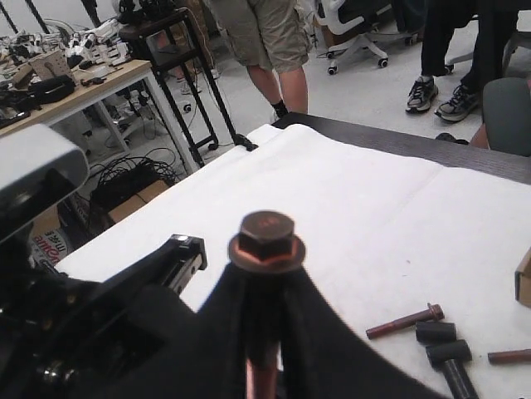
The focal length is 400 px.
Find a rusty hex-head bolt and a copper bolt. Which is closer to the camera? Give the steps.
Rusty hex-head bolt: pixel (266, 247), depth ≈ 9.9 cm
Copper bolt: pixel (434, 313), depth ≈ 38.4 cm
Comparison: 9.9 < 38.4
Answer: rusty hex-head bolt
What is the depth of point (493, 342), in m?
0.361
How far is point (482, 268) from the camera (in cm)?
42.7
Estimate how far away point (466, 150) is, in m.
0.599
